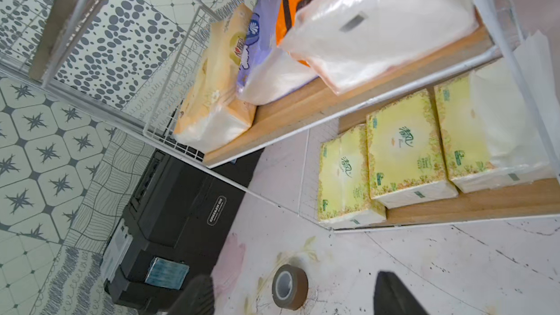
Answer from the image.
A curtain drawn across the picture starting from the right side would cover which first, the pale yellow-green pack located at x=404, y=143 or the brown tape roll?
the pale yellow-green pack
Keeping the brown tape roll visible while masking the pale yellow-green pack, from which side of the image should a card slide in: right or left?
right
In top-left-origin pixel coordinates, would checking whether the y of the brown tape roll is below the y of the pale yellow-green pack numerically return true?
no
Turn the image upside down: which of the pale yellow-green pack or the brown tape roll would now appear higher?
the brown tape roll
